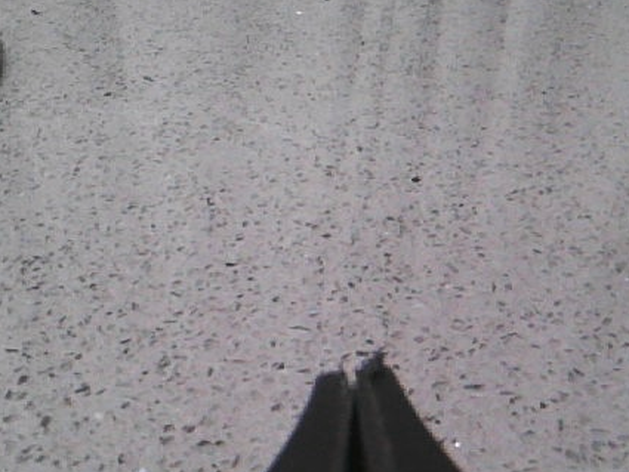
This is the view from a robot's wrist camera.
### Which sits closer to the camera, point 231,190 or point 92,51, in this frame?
Pretty sure it's point 231,190.

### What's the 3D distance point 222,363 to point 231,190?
Close to 7.6 cm.

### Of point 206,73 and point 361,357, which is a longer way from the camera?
That would be point 206,73.

